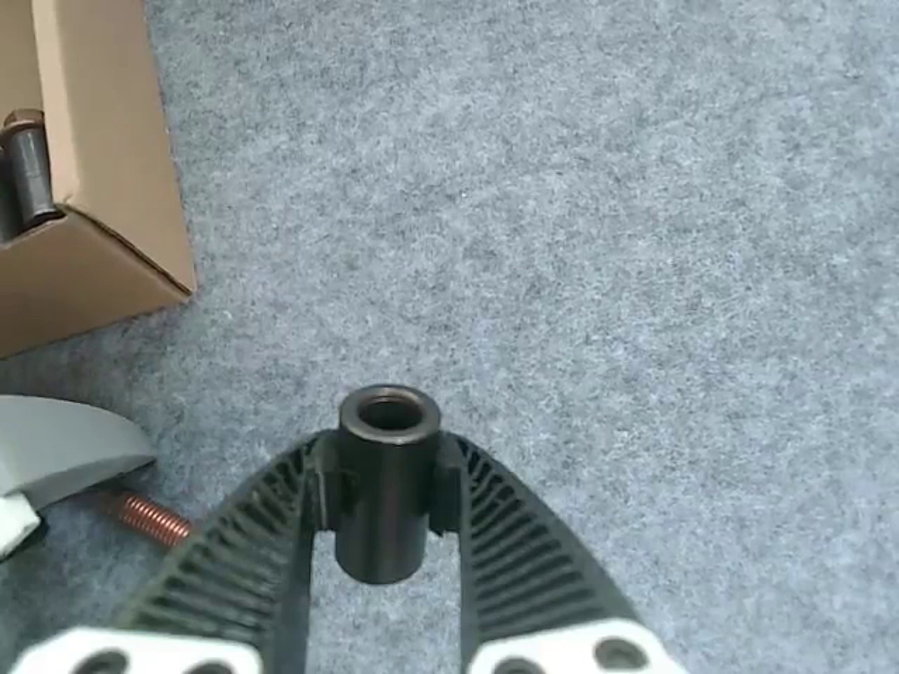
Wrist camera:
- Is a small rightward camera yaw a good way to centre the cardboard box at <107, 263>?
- no
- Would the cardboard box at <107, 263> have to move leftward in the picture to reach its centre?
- no
